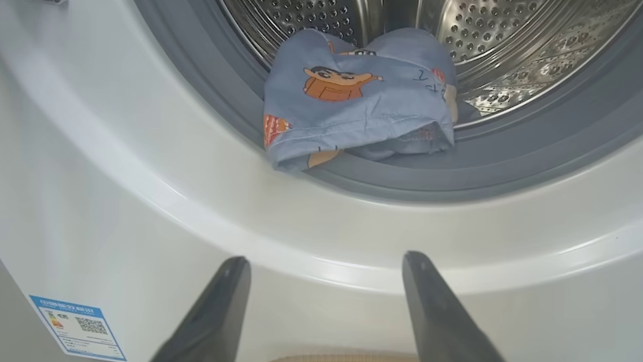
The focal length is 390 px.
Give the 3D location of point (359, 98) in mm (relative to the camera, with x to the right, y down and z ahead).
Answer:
(26, -55, 258)

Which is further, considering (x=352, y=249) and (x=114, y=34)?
(x=352, y=249)

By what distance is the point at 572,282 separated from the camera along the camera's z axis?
0.272 metres

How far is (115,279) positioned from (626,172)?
37.9 centimetres

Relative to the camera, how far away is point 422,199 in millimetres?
260

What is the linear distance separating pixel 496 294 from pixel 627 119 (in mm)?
152

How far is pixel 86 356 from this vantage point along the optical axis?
40.0cm

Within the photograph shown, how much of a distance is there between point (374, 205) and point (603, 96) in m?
0.150

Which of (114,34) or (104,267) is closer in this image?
(114,34)

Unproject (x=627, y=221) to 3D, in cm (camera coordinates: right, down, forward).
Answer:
(19.9, 2.6, 23.9)

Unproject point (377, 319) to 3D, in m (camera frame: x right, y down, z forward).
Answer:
(0.047, 0.115, 0.316)

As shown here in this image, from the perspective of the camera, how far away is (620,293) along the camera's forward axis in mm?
272

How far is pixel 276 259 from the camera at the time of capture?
0.943 feet

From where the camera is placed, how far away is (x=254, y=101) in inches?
9.07

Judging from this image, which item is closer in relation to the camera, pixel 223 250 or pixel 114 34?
pixel 114 34

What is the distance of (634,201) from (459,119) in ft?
0.398

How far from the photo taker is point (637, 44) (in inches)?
8.06

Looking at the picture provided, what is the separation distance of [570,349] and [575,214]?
0.159m

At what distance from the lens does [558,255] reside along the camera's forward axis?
0.259m

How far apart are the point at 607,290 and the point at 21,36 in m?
0.407

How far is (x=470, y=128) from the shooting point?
0.259m
